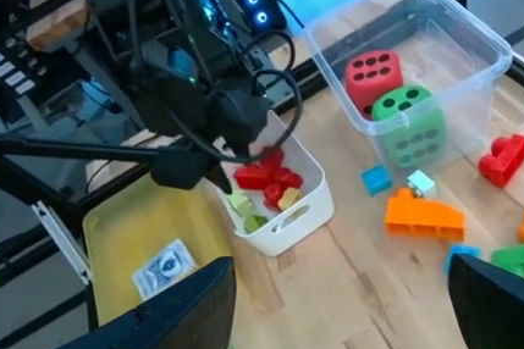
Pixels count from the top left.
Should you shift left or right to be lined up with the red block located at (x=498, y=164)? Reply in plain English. To line up with the red block located at (x=498, y=164), the gripper must shift right.
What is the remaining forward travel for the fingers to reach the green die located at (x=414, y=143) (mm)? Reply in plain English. Along where the gripper points, the separation between its tips and the green die located at (x=414, y=143) is 374 millimetres.
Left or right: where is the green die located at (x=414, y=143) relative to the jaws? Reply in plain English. In the photo, the green die located at (x=414, y=143) is found to the right of the gripper.
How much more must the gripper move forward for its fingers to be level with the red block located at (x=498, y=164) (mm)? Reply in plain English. Along where the gripper points, the separation between its tips and the red block located at (x=498, y=164) is 381 millimetres.
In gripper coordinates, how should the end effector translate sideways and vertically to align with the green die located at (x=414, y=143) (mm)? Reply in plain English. The sideways and vertical offset from the gripper's axis to the green die located at (x=414, y=143) is 110 millimetres right and 36 millimetres down.
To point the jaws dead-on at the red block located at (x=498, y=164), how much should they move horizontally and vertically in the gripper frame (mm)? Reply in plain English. In the gripper's frame, pointing the fingers straight at the red block located at (x=498, y=164) calls for a shift of 218 millimetres right and 63 millimetres down.
